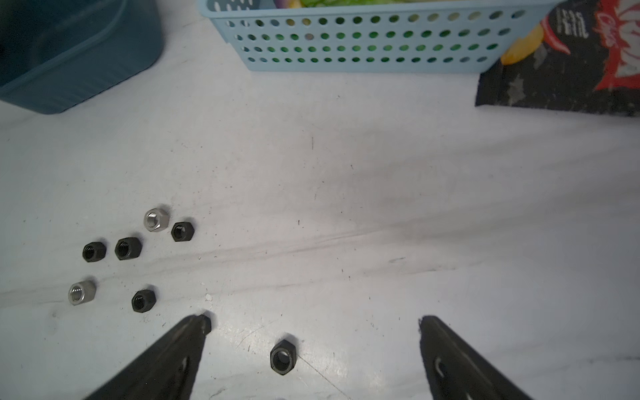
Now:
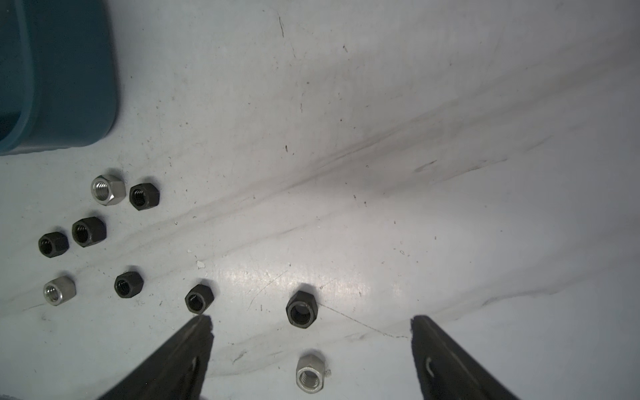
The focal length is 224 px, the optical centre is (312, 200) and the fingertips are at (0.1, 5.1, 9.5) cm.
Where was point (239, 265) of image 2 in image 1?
[240, 305]
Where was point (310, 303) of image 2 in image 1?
[291, 352]
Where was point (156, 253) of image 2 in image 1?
[175, 279]
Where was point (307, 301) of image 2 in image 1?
[289, 350]
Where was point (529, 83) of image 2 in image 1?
[471, 220]
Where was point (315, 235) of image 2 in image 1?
[306, 294]
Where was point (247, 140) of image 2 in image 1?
[271, 209]
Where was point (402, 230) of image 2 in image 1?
[374, 306]
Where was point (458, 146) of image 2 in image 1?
[421, 251]
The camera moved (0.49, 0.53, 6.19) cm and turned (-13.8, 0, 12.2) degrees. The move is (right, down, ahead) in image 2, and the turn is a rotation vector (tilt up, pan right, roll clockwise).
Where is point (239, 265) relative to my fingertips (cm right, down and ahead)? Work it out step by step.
Same point in image 1: (240, 305)
Lens distortion: small, but non-square pixels can throw off triangulation
Depth by eye ≈ 20.0 cm
Right of the camera ≈ -6.5 cm
Down from the camera ≈ 5.4 cm
From the fingertips = (right, down, depth) − fingertips = (-6.5, 5.4, 20.0) − (0.1, 5.1, 9.5) = (-6.6, 0.3, 10.5) cm
Between the fingers? no
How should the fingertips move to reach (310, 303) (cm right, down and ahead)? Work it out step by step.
Same point in image 1: (291, 352)
Lens distortion: small, but non-square pixels can throw off triangulation
Depth by eye ≈ 18.1 cm
Right of the camera ≈ -0.1 cm
Down from the camera ≈ 7.8 cm
From the fingertips = (right, down, depth) − fingertips = (-0.1, 7.8, 18.1) − (0.1, 5.1, 9.5) = (-0.2, 2.7, 8.6) cm
Between the fingers? no
